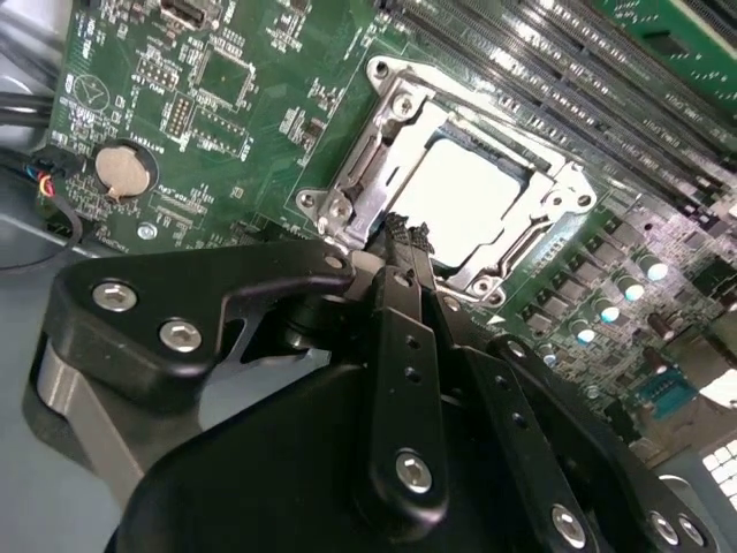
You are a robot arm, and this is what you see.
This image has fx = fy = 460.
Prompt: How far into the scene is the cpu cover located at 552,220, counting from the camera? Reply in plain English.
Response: In this image, the depth of the cpu cover located at 552,220 is roughly 179mm.

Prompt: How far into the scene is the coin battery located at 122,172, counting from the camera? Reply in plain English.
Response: In this image, the depth of the coin battery located at 122,172 is roughly 170mm.

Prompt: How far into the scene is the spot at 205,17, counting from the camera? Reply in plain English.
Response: In this image, the depth of the spot at 205,17 is roughly 137mm.

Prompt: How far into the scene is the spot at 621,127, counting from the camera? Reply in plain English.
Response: In this image, the depth of the spot at 621,127 is roughly 161mm.

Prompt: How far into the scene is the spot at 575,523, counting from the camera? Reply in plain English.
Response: In this image, the depth of the spot at 575,523 is roughly 65mm.

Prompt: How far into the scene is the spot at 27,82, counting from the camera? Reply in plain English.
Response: In this image, the depth of the spot at 27,82 is roughly 173mm.

